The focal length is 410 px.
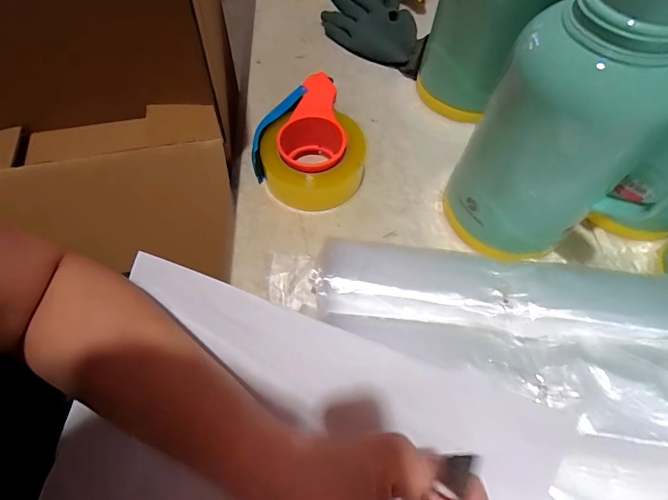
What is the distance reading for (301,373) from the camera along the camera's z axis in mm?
323

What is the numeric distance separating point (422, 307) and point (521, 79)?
20.4 cm

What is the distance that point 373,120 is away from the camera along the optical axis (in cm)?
55.7

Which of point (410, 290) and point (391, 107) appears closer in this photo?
point (410, 290)

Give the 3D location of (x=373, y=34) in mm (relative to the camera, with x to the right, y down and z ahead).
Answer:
(59, -326, 612)

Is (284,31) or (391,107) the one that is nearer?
(391,107)

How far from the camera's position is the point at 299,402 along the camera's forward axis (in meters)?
0.318

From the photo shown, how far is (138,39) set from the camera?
2.476ft

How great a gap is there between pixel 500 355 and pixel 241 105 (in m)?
0.443

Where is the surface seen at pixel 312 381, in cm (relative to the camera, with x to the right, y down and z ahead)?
(-1.7, 10.0, 32.0)

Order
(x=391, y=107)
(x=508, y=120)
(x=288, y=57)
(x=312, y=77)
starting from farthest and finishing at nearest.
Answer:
(x=288, y=57) > (x=391, y=107) > (x=312, y=77) > (x=508, y=120)

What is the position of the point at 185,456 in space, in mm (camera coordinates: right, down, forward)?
(-96, 133, 267)

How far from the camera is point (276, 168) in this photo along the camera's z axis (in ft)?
1.499

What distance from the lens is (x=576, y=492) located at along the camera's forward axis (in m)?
0.298

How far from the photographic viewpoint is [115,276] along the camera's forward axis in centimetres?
32.0

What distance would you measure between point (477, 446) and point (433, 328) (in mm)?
86

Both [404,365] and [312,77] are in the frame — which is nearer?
[404,365]

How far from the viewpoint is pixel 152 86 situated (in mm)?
849

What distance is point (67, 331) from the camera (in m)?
0.277

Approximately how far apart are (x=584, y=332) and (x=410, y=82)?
1.307 ft

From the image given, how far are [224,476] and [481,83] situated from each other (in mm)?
499

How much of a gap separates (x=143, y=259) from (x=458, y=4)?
0.452m

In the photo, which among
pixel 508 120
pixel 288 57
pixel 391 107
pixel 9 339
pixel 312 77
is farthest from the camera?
pixel 288 57
